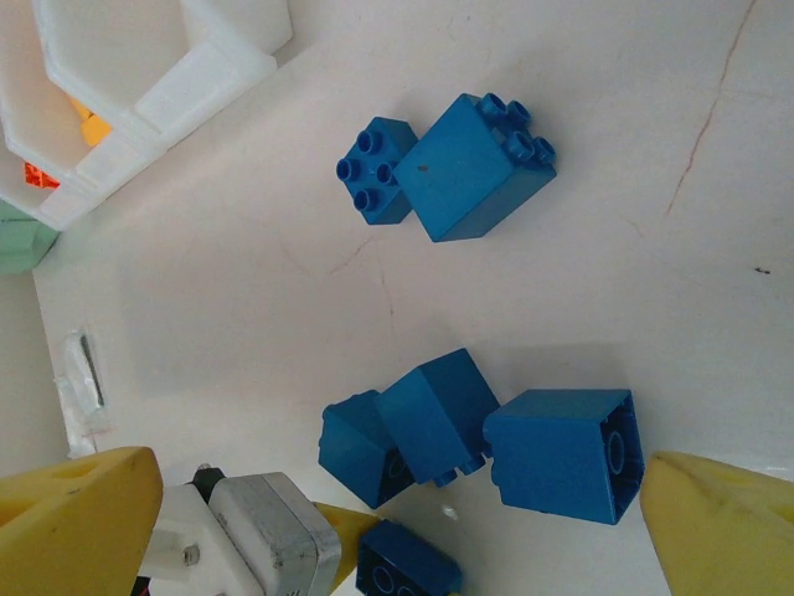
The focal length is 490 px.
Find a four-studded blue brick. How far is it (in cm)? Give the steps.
Location: (365, 170)
Edge pixels: (371, 224), (379, 117)
Size in the image = sqrt((379 - 371)^2 + (224 - 117)^2) = 107 px
Actual size: about 4.2 cm
Depth = focal length * actual size / size in the image = 490 * 4.2 / 107 = 19.2 cm
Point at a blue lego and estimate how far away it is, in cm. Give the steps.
Location: (566, 443)
Edge pixels: (494, 456), (642, 456)
Size in the image = 642 - 494 = 148 px
Actual size: about 4.7 cm
Depth = focal length * actual size / size in the image = 490 * 4.7 / 148 = 15.6 cm
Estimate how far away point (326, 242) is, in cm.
25.1
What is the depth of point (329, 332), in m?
0.26
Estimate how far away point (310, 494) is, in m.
0.30
